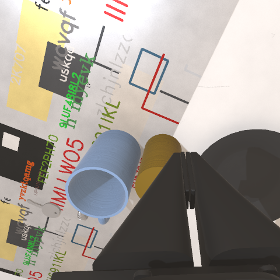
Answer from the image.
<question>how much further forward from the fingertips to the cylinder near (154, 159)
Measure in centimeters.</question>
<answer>10.8</answer>
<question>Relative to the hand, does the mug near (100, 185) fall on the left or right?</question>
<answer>left</answer>
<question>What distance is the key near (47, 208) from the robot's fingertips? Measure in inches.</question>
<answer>13.5</answer>
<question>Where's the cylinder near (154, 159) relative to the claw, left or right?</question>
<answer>left</answer>
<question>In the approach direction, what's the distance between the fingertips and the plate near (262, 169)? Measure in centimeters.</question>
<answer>15.6</answer>
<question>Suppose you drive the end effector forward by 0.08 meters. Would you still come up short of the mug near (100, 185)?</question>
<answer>yes</answer>
